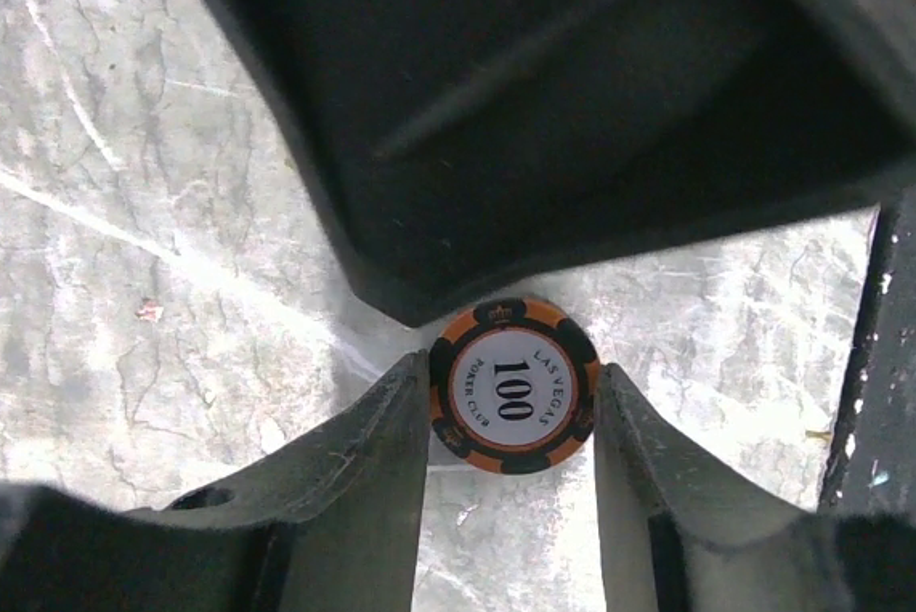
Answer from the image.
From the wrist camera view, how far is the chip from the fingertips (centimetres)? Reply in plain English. The gap between the jaw tips and the chip is about 0.5 cm.
